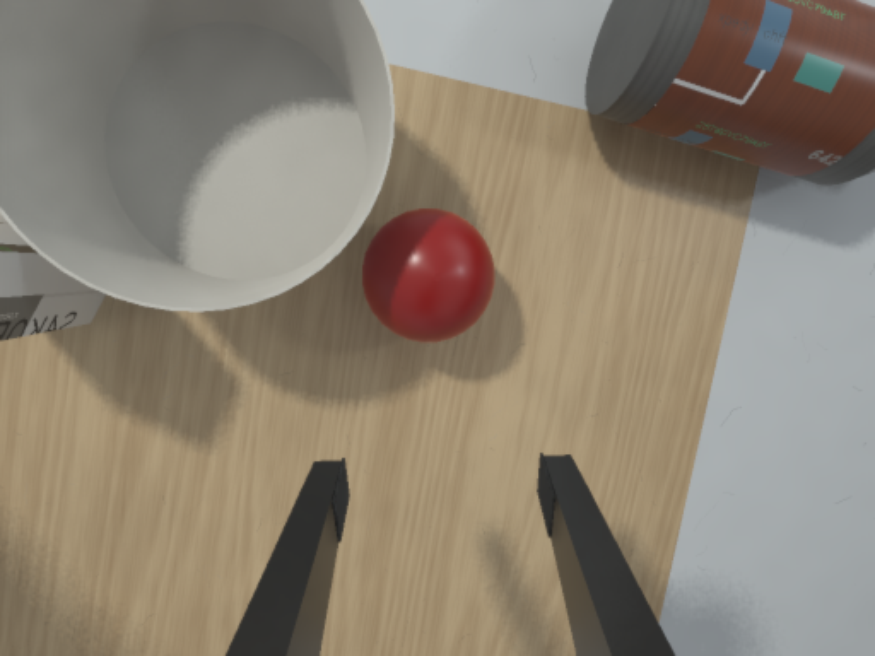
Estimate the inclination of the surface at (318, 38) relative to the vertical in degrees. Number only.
6

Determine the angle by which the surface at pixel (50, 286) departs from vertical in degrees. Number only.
0

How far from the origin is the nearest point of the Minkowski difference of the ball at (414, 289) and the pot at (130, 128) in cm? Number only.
0.9

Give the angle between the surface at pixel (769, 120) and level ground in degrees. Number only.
52

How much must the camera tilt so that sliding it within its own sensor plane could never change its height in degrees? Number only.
10

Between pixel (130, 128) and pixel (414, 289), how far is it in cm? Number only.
14.1

